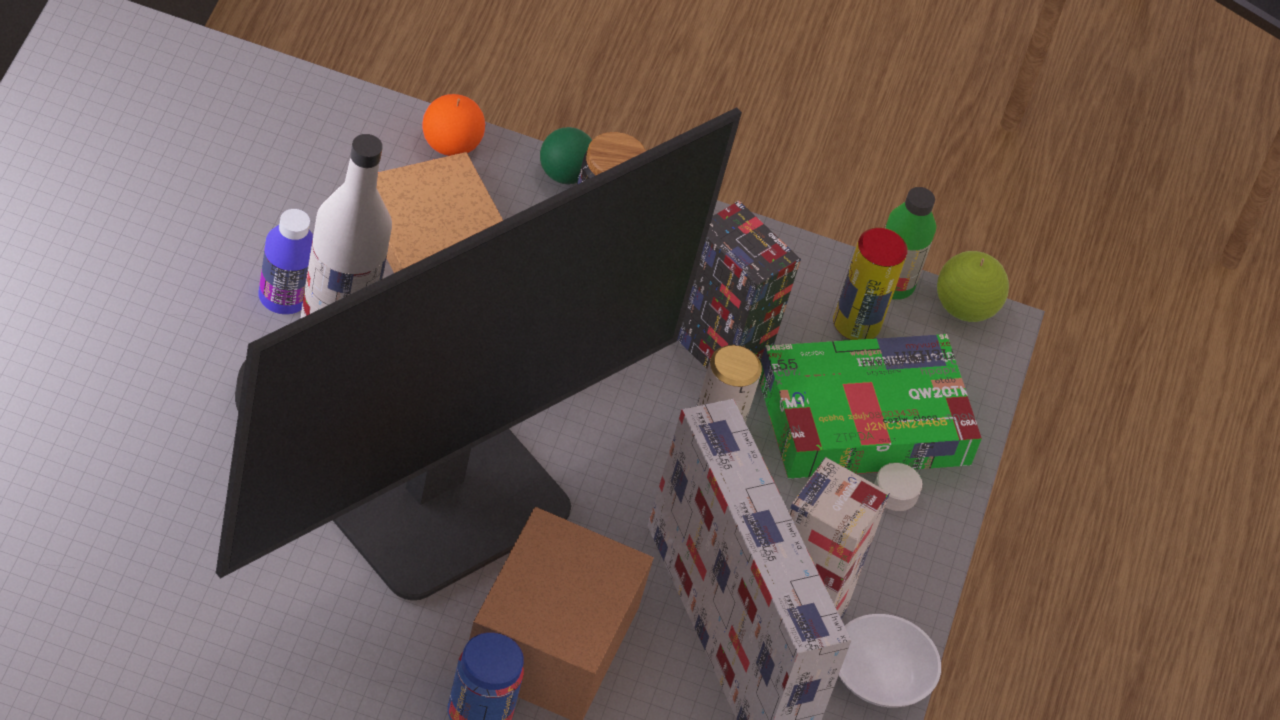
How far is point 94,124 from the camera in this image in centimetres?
397.5

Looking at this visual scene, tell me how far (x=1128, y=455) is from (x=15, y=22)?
1.605 meters

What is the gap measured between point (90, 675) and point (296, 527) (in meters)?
0.241

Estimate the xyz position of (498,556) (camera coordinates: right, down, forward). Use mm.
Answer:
(-141, 196, 3701)

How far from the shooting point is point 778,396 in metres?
3.846

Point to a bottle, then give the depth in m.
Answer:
[349, 232], 3.672 m

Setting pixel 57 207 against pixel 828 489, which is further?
pixel 57 207

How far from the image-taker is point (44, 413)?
372.4 cm

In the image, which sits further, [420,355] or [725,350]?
[725,350]

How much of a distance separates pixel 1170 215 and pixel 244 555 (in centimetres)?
220.0

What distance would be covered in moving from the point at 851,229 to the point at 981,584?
61.6 centimetres

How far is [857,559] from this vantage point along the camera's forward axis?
3611mm

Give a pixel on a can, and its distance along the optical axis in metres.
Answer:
(870, 284), 3.890 metres

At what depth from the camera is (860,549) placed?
3.593 metres

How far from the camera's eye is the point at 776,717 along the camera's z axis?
3542 millimetres

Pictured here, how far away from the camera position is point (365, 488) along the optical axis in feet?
11.788

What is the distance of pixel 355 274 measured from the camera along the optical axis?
3.711 meters

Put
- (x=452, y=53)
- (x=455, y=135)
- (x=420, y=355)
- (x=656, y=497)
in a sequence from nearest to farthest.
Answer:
(x=420, y=355) → (x=656, y=497) → (x=455, y=135) → (x=452, y=53)

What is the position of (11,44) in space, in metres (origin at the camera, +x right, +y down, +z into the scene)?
(-0.800, -0.402, 4.722)
